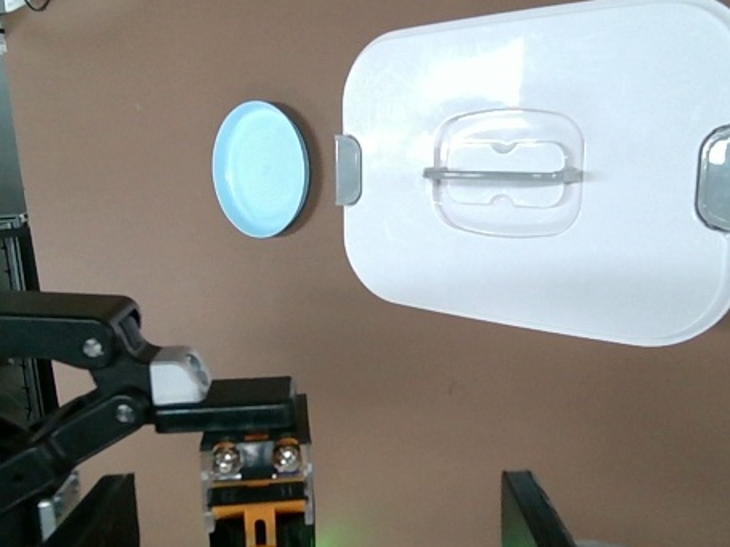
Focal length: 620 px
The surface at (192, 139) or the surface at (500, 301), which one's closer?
the surface at (500, 301)
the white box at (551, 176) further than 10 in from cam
yes
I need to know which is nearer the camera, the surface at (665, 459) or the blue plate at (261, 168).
the surface at (665, 459)
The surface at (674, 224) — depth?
16.2 in
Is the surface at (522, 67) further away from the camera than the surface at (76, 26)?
no
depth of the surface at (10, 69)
50.2 in
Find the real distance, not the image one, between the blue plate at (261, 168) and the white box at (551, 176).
18.8 in
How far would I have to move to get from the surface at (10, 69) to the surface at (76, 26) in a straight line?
11.3 in
